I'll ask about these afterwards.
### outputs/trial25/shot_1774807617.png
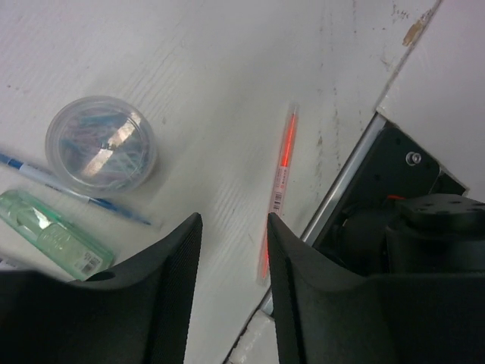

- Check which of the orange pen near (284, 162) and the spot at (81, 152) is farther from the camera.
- The orange pen near (284, 162) is farther.
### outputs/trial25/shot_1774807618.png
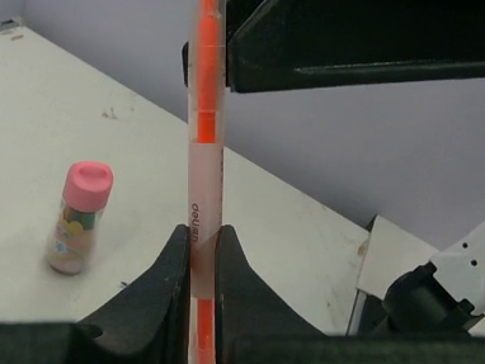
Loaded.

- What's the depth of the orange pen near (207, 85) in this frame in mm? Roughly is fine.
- It's about 132mm away.
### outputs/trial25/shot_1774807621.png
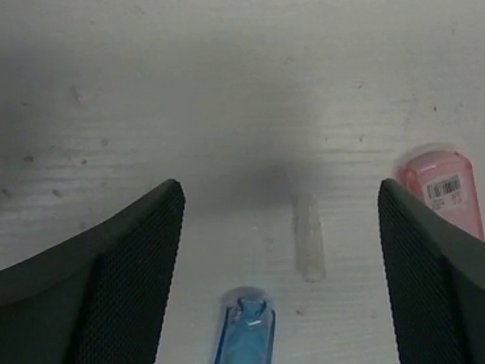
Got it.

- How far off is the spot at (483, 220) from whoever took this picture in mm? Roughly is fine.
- That's 211mm.
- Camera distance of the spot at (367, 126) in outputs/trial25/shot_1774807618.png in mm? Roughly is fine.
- 778mm, roughly.
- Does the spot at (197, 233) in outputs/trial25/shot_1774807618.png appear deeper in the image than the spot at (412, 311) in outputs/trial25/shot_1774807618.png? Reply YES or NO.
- NO.
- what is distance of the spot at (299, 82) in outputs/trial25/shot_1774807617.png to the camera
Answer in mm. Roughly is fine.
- Somewhere near 256mm.
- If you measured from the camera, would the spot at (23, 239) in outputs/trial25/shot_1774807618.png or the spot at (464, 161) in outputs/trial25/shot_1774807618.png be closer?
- The spot at (23, 239) in outputs/trial25/shot_1774807618.png, it seems.
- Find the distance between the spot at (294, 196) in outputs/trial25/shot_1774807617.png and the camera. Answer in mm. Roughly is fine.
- I'd estimate 257mm.
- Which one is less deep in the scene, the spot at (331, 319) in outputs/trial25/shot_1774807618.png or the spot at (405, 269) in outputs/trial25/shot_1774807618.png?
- Looks like the spot at (331, 319) in outputs/trial25/shot_1774807618.png.
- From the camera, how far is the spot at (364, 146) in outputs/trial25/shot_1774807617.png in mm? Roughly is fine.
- Around 271mm.
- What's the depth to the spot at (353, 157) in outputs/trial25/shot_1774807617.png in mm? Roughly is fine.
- Around 269mm.
